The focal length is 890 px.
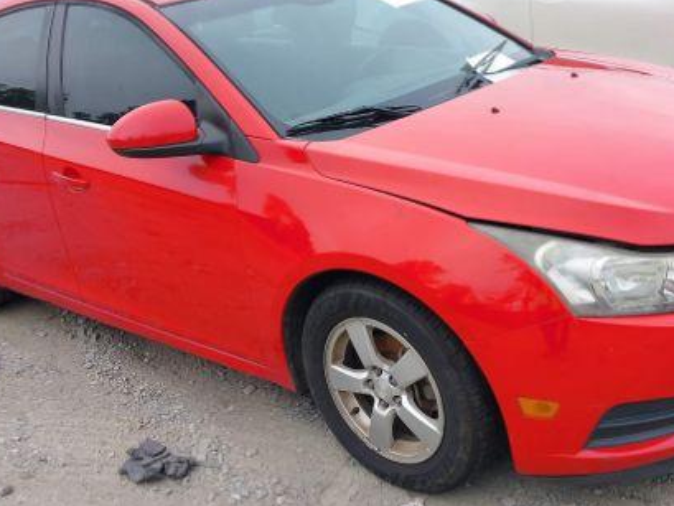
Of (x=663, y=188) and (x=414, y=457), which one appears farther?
(x=414, y=457)

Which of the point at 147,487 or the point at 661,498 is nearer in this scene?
the point at 661,498

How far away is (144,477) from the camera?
3.25 m

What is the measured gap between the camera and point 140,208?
3309 millimetres

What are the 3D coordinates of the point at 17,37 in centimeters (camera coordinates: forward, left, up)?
(401, 141, 96)

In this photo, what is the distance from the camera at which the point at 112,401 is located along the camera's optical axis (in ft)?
12.5

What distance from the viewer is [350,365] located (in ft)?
9.63

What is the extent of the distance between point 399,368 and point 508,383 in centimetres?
39

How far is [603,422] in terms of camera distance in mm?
2414

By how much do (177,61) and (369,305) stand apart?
1.20 metres

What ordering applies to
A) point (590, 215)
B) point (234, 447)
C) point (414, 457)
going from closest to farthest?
point (590, 215), point (414, 457), point (234, 447)

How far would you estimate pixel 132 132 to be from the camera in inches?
116

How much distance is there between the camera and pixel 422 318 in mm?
2555

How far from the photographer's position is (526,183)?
2463 mm

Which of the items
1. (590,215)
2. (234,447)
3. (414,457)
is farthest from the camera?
(234,447)

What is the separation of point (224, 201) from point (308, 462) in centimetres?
98

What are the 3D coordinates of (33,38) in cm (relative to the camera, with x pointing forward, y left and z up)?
(389, 130, 92)

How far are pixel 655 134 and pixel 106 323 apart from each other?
2.55 metres

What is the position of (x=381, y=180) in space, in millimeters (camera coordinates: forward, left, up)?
(2660, -133, 216)

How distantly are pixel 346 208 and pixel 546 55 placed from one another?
168 centimetres

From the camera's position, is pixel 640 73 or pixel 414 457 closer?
pixel 414 457

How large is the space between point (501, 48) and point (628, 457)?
202 cm

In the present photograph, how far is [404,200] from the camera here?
2.59 metres
